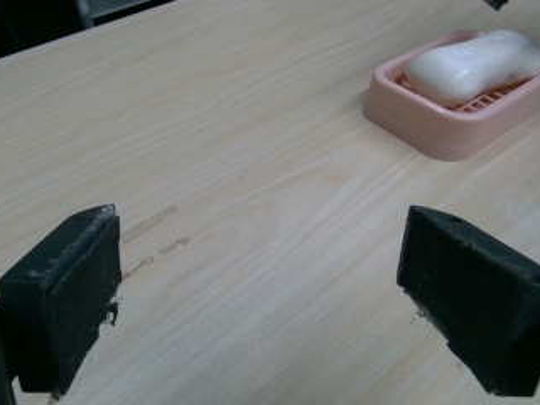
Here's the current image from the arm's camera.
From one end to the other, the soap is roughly 9.4 cm.
